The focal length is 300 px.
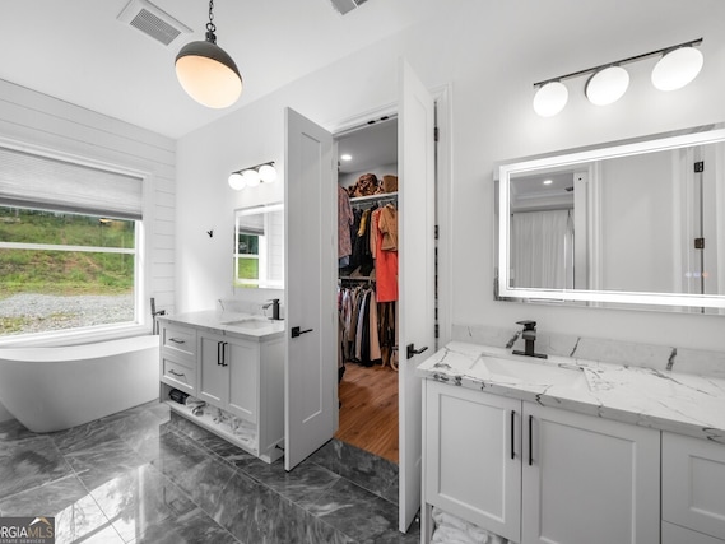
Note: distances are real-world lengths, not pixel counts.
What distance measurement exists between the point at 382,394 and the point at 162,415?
1.95 metres

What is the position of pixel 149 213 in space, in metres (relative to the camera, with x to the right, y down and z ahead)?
(-2.41, -0.67, 3.57)

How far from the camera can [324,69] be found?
7.60ft

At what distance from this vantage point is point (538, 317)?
146cm

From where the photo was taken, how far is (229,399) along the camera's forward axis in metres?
2.20

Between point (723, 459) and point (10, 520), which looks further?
point (10, 520)

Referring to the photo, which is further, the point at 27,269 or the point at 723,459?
the point at 27,269

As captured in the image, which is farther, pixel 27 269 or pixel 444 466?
pixel 27 269

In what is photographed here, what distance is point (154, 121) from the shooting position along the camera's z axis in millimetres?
3348

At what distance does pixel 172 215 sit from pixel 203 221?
2.21 ft

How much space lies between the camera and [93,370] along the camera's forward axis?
8.60 ft

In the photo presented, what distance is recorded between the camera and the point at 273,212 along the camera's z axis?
8.87 feet

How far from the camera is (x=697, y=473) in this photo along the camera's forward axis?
79 centimetres

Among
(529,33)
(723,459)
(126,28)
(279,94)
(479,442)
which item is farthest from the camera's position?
(279,94)

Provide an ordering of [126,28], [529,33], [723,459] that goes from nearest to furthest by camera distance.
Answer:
[723,459]
[529,33]
[126,28]

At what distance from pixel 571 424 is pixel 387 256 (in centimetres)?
233

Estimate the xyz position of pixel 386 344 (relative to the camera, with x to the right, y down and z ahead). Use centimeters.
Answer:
(30, 83, 340)

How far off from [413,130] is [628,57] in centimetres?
100

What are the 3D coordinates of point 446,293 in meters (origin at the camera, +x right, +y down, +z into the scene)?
(0.50, 0.13, 1.71)

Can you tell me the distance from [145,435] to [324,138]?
2.67 m

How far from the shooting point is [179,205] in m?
3.71

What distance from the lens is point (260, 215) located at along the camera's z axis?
2.81 metres

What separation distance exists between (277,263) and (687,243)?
2.60 meters
